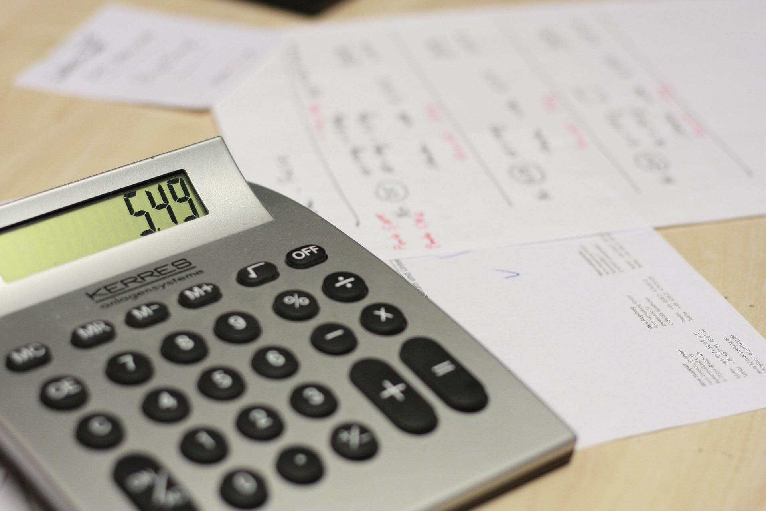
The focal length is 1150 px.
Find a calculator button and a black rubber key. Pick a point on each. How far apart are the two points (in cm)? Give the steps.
Calculator button: pixel (443, 374), depth: about 25.2 cm
Black rubber key: pixel (393, 396), depth: about 24.7 cm
Difference across the image: about 1.2 cm
Depth difference = 25.2 - 24.7 = 0.5 cm
Distance = sqrt(difference across the image^2 + depth difference^2) = sqrt(1.2^2 + 0.5^2) = 1.3 cm
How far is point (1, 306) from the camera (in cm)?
26.0
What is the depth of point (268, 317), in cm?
26.4
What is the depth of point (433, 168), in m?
0.36
